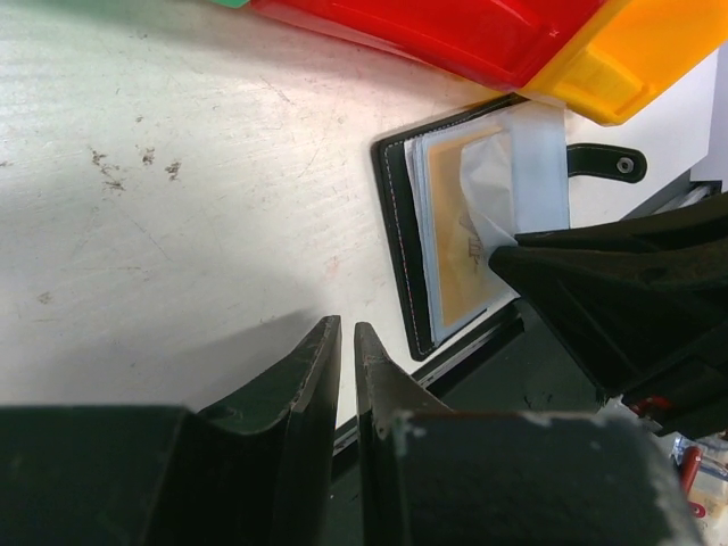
Should the hand be moved left or right to match up with the black card holder near column 388, row 150? right
Is the gripper going to be short of the black card holder near column 388, row 150 even after moving 0.1 m in the direction it points? nope
